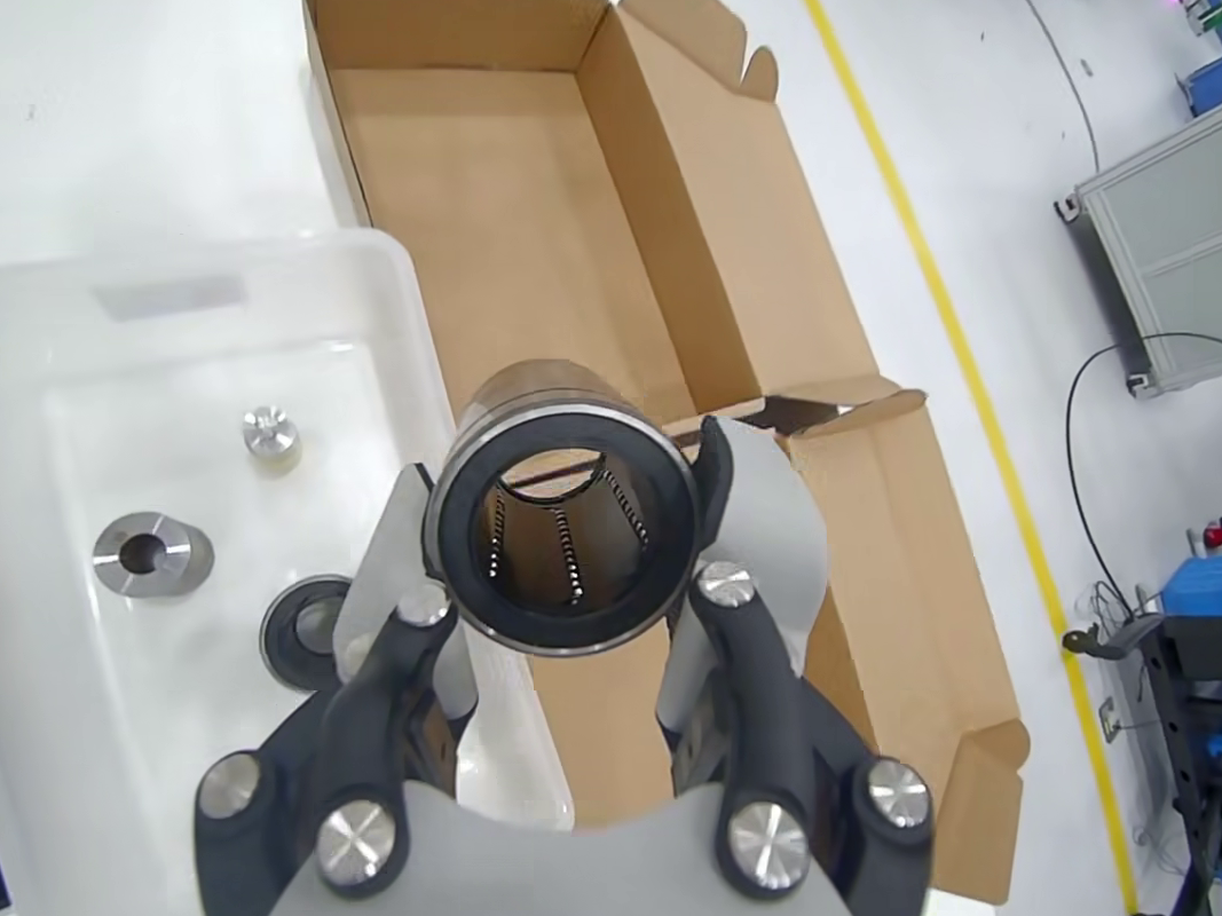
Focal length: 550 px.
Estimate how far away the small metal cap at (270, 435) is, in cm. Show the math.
Physical span ≈ 2.7 cm
Edges: (261, 405), (278, 458)
Span in the image = √((278 − 261)² + (458 − 405)²) = 56 px
Distance = focal length × physical span / span in the image = 550 × 2.7 / 56 = 26.5 cm
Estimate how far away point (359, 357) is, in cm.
33.8
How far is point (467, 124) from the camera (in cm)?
40.0
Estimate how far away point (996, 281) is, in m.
1.929
